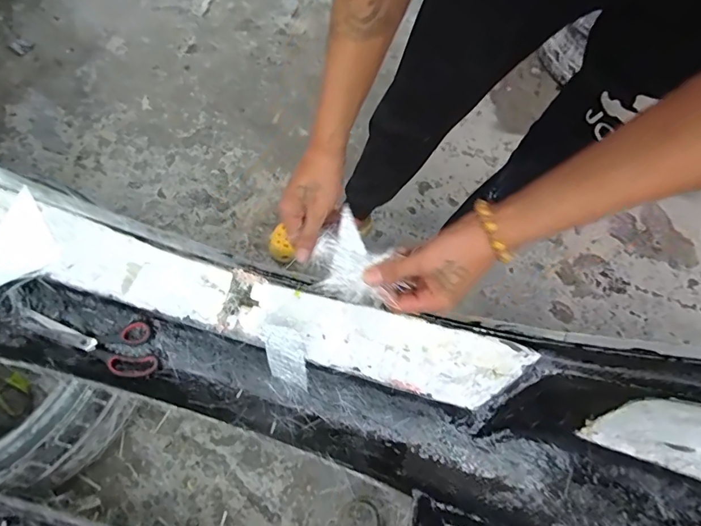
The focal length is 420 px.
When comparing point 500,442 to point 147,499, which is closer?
point 500,442

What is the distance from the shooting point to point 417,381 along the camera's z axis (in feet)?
2.108

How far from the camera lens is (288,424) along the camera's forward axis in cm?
66.9

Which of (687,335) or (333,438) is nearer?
(333,438)

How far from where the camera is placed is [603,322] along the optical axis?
1073 millimetres

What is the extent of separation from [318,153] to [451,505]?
521 millimetres

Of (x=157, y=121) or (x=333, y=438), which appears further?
(x=157, y=121)

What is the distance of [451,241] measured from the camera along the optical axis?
1.350 feet

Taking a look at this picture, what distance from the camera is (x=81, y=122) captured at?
3.756 feet

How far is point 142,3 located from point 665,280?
5.898 feet

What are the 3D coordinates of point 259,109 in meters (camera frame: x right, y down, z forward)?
(-0.274, -0.459, 1.230)

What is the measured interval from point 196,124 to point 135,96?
20.4 cm

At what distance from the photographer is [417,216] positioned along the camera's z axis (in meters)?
1.134

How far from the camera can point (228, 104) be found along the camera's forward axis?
1.229 meters

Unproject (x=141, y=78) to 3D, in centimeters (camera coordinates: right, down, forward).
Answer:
(-62.7, -55.3, 120.2)

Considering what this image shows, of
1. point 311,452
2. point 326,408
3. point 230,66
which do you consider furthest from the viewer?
point 230,66

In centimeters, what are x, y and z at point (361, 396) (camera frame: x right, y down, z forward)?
(1.4, 21.7, 69.0)

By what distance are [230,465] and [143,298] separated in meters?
0.422

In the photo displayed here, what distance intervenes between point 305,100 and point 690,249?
110.1cm

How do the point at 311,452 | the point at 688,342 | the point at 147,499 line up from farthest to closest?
the point at 688,342 → the point at 147,499 → the point at 311,452

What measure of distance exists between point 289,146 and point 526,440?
35.69 inches

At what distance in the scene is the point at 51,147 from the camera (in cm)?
109.5

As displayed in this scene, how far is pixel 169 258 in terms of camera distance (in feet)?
2.177
